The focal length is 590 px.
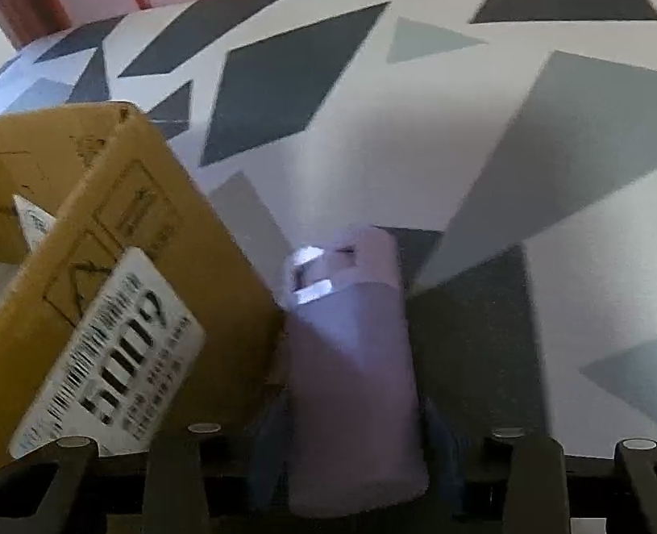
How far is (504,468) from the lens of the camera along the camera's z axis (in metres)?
0.091

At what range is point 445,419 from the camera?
113 millimetres

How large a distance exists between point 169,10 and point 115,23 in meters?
0.075

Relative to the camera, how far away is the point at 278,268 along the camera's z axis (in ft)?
0.810

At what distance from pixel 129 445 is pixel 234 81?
27.3cm

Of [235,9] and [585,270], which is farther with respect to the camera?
[235,9]

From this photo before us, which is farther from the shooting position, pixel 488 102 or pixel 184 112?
pixel 184 112

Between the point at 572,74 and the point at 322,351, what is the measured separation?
0.206 m

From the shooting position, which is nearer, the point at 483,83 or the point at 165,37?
the point at 483,83

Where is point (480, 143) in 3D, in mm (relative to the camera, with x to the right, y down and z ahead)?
(66, -54, 255)

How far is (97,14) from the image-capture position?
0.606m

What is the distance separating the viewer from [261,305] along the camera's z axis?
19.6 centimetres

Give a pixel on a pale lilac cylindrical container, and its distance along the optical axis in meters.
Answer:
(354, 360), 0.137 meters

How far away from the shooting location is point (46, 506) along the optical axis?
6.9 cm

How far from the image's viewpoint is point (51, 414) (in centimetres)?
12.5

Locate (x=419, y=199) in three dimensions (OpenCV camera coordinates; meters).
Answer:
(0.037, -0.028, 0.245)

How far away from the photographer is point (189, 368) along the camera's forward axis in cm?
16.8
